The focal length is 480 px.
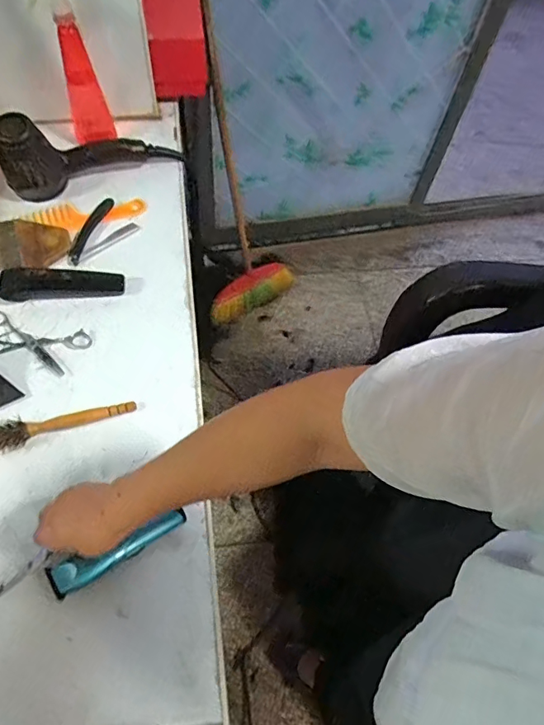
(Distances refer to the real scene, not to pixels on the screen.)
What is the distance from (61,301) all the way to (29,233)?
12.9 cm

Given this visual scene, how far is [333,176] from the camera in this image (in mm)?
1639

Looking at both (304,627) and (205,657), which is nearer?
(205,657)

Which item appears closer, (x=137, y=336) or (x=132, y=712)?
(x=132, y=712)

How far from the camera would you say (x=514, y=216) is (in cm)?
195.2

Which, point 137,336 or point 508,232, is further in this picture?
point 508,232

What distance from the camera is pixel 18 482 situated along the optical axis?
0.544 metres

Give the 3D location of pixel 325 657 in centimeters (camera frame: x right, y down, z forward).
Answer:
(12.1, 67.4, 105.4)

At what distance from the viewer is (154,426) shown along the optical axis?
23.45 inches

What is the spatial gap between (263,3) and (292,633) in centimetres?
148.1

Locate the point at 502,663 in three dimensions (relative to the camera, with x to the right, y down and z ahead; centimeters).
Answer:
(10.2, 13.4, 20.8)

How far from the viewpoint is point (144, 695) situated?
442mm

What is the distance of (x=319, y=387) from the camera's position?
0.317 metres

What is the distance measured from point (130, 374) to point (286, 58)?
1071 mm

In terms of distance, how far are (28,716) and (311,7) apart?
1457 millimetres

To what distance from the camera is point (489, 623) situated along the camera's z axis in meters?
0.225

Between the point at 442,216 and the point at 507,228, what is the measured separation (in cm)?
25.2

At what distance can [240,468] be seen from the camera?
1.170 ft

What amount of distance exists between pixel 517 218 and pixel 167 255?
5.511 ft

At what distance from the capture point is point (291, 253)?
5.869 ft

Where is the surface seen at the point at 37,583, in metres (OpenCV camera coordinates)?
(-0.249, 0.234, 0.483)

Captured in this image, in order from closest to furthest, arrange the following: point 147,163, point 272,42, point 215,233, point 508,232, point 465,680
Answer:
1. point 465,680
2. point 147,163
3. point 272,42
4. point 215,233
5. point 508,232

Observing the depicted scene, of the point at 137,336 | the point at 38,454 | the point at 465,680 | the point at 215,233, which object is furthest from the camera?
the point at 215,233
